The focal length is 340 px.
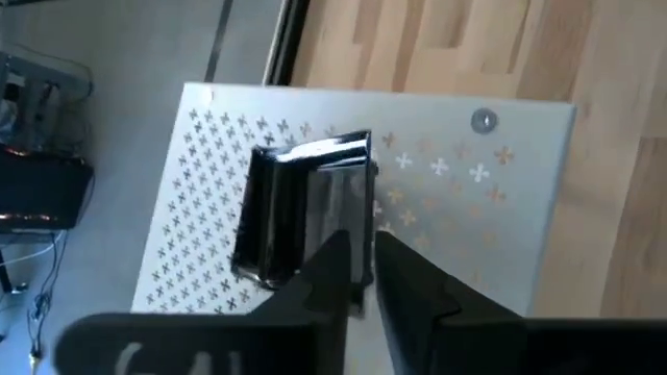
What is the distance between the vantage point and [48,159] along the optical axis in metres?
2.148

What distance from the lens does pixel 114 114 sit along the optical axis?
88.12 inches

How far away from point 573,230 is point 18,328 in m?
3.602

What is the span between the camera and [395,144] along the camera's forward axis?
14.9cm

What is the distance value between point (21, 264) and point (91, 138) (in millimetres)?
1266

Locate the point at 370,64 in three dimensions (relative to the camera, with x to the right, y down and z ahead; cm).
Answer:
(3.5, -12.7, 34.0)

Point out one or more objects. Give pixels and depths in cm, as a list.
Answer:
- small glossy black square plate [303, 209]: 14.7 cm
- white perforated board [459, 198]: 13.3 cm

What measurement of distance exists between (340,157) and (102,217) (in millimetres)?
2526

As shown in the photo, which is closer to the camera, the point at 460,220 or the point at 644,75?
the point at 460,220

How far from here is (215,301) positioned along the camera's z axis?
0.639ft

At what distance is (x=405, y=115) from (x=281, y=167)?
0.196 ft

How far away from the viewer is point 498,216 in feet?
0.412

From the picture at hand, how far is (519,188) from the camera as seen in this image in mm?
123

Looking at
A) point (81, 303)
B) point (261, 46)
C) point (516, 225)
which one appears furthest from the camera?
point (81, 303)

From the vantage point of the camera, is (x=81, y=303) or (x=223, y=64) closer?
(x=223, y=64)

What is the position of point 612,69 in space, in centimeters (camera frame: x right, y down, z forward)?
(19.9, -8.7, 23.9)

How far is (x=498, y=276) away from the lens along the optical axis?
12.3cm

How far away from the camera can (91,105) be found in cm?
241.0
